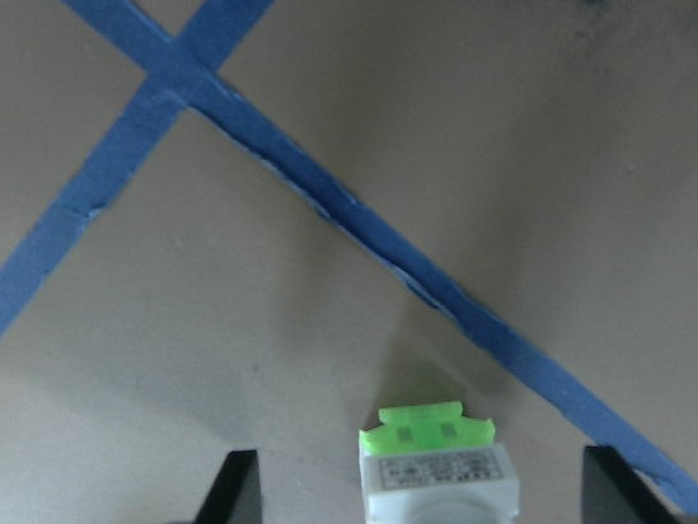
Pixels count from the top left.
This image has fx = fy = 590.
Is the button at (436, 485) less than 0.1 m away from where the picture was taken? nope
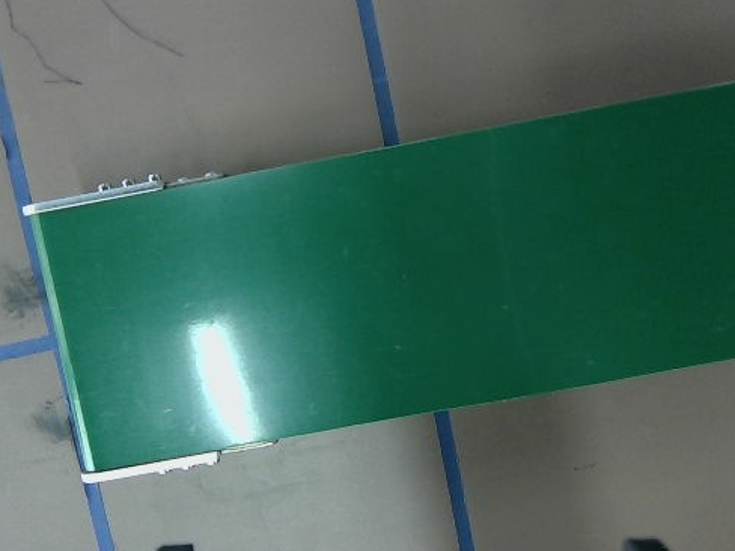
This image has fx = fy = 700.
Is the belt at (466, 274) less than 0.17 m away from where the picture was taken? nope
